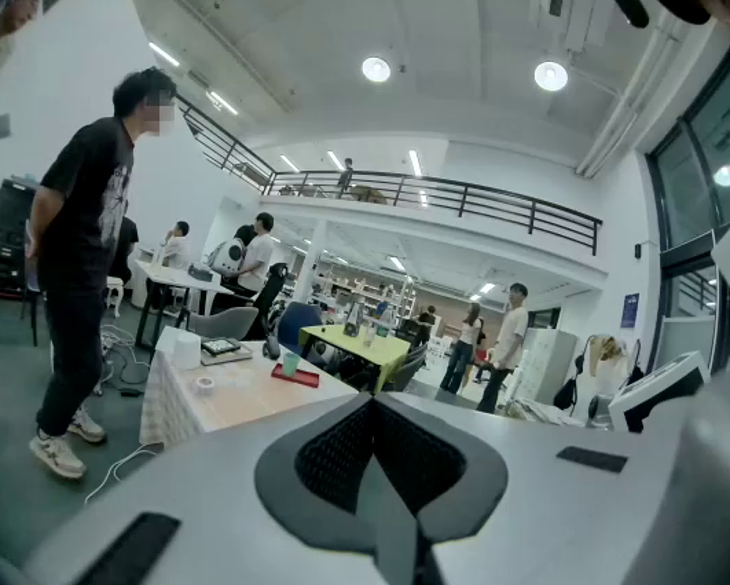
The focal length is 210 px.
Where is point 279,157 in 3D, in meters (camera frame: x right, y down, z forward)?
(-2.452, -3.861, 5.106)

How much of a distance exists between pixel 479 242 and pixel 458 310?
2.374 metres

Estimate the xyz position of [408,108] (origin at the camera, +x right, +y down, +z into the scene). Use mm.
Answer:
(878, -3760, 3348)

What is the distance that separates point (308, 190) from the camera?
4.509 meters

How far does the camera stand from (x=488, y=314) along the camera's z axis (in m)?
5.080

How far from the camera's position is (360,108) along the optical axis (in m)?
3.661

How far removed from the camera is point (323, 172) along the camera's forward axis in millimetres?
4587

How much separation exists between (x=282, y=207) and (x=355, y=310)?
4283 millimetres

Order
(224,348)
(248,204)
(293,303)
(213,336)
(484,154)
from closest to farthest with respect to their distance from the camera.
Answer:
(224,348)
(213,336)
(293,303)
(484,154)
(248,204)

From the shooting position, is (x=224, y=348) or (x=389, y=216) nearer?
(x=224, y=348)

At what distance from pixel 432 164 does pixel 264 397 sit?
5349 millimetres

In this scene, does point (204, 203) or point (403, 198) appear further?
point (403, 198)

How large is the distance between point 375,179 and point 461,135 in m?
2.036

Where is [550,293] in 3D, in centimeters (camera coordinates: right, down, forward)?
(446.0, 3.4, 398.8)

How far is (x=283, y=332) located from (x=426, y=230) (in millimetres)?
2825

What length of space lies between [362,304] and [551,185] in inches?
172.15

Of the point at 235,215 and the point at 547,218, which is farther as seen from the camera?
the point at 235,215

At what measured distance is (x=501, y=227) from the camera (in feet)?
9.749

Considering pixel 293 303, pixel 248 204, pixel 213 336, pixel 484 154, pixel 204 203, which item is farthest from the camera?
pixel 248 204

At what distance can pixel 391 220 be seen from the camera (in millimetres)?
3654

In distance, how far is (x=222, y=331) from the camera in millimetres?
1114

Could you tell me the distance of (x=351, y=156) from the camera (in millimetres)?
4794

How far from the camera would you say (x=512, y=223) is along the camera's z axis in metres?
3.083
